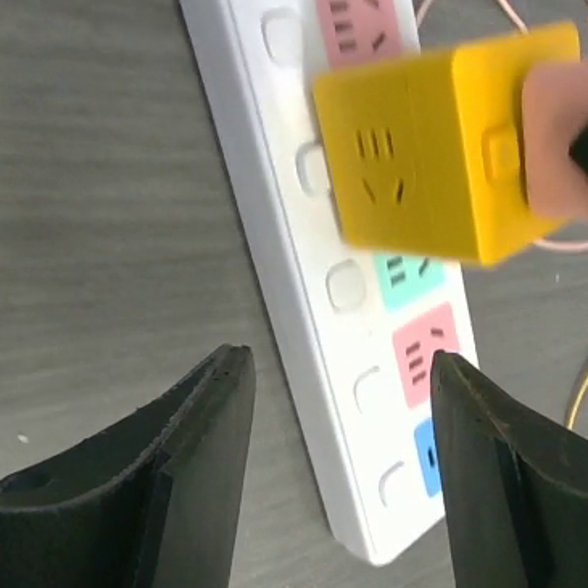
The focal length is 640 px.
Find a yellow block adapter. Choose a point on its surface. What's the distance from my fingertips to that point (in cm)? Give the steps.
Where the fingertips would meet: pixel (340, 363), depth ≈ 14.9 cm
Yellow block adapter: pixel (422, 128), depth ≈ 16.8 cm
Ahead = object depth - fingertip depth = 16.8 - 14.9 = 1.9 cm
Right of the fingertips ≈ 2.2 cm
Down from the fingertips ≈ -6.0 cm
Distance = sqrt(ahead^2 + right^2 + down^2) = sqrt(1.9^2 + 2.2^2 + (-6.0)^2) = 6.7 cm
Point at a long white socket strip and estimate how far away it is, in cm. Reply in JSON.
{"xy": [350, 350], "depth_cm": 22.4}
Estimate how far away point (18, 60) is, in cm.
17.6
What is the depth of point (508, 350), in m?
0.33
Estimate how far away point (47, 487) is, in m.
0.07
